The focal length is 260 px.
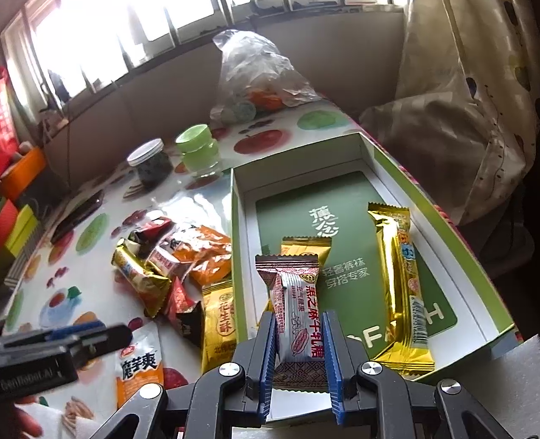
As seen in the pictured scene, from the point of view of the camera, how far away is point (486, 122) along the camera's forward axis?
0.37 m

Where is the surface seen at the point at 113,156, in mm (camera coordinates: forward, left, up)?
(639, 451, 193)

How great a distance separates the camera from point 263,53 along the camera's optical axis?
40.8 centimetres

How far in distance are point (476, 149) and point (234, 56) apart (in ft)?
1.69

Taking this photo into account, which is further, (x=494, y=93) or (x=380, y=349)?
(x=494, y=93)

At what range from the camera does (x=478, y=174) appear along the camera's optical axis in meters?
0.39

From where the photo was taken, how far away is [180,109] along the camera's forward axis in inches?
23.84

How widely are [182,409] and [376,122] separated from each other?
2.177ft

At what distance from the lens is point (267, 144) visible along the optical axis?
395mm

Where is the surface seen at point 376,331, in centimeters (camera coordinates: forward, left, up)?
(14.2, -6.6, -6.9)

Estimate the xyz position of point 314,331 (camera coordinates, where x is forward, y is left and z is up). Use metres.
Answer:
(0.103, -0.019, -0.048)

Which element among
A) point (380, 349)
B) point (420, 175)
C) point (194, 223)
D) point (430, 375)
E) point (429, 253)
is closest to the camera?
point (430, 375)

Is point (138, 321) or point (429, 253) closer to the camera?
point (429, 253)

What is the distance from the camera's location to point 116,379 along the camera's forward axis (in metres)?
0.17

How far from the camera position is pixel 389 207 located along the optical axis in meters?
0.20

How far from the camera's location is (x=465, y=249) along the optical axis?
0.13m

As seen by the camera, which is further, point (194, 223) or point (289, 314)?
point (194, 223)

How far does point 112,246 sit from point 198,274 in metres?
0.19

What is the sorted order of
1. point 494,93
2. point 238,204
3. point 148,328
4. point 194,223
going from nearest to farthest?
1. point 148,328
2. point 238,204
3. point 194,223
4. point 494,93

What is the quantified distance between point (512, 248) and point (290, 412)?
0.66m

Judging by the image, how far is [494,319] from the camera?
0.325 ft

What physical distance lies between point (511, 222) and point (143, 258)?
0.73 meters

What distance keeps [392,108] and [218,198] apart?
480 millimetres
